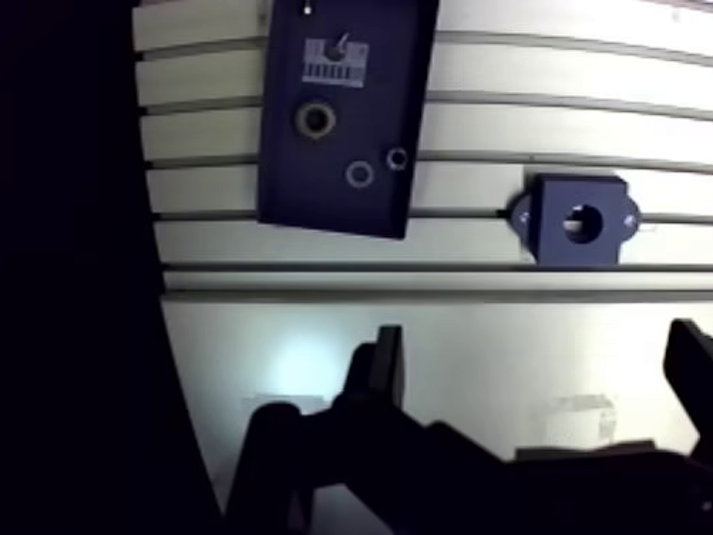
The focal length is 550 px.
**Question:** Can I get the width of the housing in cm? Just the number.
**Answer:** 8.1

